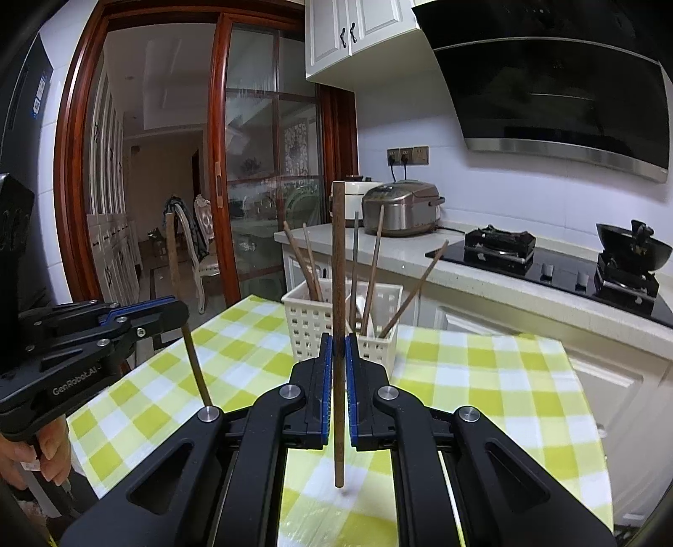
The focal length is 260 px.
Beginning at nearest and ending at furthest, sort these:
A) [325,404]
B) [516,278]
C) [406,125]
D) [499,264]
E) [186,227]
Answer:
[325,404] < [516,278] < [499,264] < [406,125] < [186,227]

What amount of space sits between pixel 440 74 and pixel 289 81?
83.0 cm

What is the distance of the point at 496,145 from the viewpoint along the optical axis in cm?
77.3

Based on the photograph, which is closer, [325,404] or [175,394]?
[325,404]

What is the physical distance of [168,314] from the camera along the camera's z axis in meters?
0.134

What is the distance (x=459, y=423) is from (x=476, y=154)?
118.1cm

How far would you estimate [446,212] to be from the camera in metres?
1.137

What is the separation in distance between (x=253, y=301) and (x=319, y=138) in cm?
116.9

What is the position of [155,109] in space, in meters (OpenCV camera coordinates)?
(-2.920, -2.700, 2.712)

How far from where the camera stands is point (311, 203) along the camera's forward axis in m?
1.527

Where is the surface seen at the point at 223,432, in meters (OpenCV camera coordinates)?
(-0.035, 0.047, 0.064)

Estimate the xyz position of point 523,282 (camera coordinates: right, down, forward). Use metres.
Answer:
(0.416, 0.010, 0.476)

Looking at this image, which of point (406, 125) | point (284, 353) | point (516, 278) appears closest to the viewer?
point (284, 353)

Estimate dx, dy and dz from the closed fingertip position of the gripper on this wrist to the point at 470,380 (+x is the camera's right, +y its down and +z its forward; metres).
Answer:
(0.211, 0.128, 0.227)

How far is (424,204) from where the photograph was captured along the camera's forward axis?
36.95 inches

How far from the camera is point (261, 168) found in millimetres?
1238

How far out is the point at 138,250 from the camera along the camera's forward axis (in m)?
3.690

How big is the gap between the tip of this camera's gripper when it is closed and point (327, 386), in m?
0.044

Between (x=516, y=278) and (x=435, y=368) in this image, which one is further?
(x=516, y=278)

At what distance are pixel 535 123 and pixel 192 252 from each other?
250.2cm

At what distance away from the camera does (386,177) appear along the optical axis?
1342mm

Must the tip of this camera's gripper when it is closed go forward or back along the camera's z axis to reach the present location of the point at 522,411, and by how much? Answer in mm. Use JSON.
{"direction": "forward", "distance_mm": 141}

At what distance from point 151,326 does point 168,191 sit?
18.132 ft

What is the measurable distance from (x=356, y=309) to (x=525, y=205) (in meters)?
0.928

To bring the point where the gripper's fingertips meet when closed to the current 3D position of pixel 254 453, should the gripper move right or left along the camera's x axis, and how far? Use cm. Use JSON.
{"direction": "left", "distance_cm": 2.3}

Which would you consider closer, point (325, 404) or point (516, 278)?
point (325, 404)

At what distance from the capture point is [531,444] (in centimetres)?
21.3
